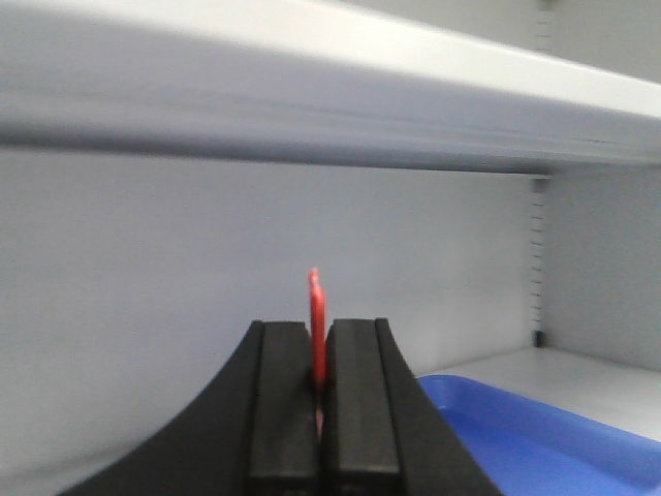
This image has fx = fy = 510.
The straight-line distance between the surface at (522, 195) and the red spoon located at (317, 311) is 73.8 cm.
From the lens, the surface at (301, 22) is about 15.7 cm away.
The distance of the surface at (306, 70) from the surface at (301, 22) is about 1.9 cm.
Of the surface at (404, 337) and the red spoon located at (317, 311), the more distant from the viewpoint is the surface at (404, 337).
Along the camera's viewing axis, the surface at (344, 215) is 60.8 cm out.
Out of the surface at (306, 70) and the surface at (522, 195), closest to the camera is the surface at (306, 70).
